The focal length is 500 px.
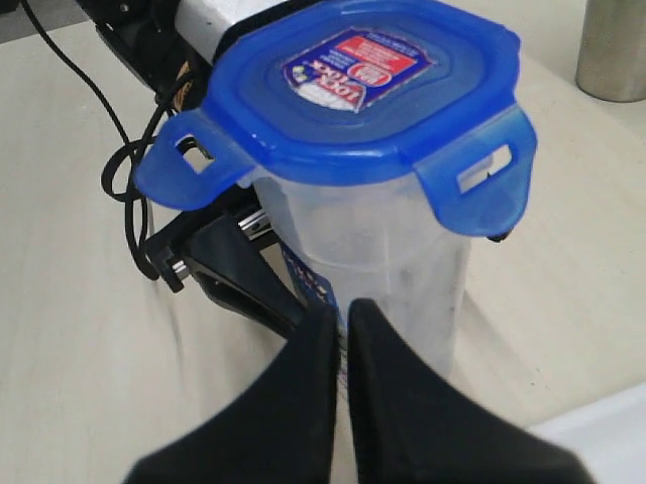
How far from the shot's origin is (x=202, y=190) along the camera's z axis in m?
0.14

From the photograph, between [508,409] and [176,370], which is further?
[176,370]

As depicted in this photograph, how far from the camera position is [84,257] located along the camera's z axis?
0.35m

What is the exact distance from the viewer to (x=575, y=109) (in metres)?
0.40

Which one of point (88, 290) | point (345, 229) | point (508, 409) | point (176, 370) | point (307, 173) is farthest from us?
point (88, 290)

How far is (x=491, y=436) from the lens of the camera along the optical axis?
61 millimetres

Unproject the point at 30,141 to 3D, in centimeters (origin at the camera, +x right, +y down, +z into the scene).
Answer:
(-27.2, -7.5, 47.0)

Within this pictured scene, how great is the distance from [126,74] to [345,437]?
1.490ft

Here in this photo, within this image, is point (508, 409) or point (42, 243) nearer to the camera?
point (508, 409)

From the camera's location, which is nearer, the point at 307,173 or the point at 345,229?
the point at 307,173

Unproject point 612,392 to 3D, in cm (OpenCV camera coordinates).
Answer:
(14.2, 8.4, 24.6)

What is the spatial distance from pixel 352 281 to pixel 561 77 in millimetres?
370

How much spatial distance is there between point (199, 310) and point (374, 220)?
20.4 centimetres

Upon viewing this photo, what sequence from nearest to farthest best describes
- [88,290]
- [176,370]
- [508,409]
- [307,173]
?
[307,173] < [508,409] < [176,370] < [88,290]

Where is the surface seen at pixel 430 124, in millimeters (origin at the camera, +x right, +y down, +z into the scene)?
(26, -23, 119)

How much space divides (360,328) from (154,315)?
9.62 inches

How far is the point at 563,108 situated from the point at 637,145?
64 mm

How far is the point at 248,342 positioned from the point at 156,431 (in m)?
0.07

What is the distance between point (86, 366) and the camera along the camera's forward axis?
29.3 centimetres

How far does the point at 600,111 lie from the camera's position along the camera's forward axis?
39.8 centimetres

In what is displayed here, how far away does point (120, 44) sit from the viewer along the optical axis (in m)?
0.23

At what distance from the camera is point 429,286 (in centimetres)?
17.4

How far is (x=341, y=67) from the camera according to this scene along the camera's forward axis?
14.3cm
